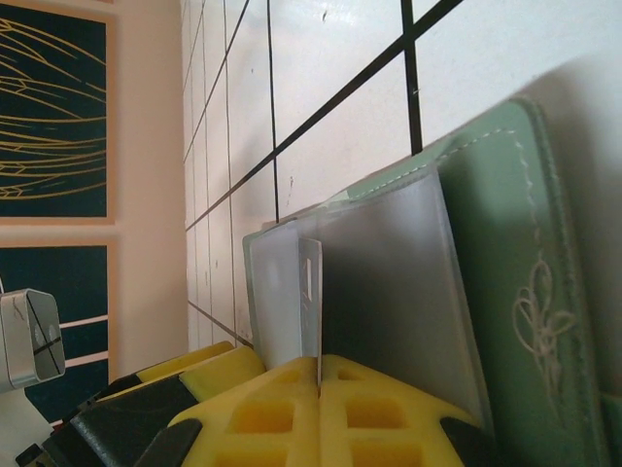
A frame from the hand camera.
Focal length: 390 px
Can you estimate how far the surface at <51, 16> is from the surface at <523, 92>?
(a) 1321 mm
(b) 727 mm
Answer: b
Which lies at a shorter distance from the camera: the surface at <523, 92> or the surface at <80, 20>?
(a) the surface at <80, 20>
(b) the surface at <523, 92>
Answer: b
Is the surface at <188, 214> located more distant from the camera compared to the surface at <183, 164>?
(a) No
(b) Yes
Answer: a
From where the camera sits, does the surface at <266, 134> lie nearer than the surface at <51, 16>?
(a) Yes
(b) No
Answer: a
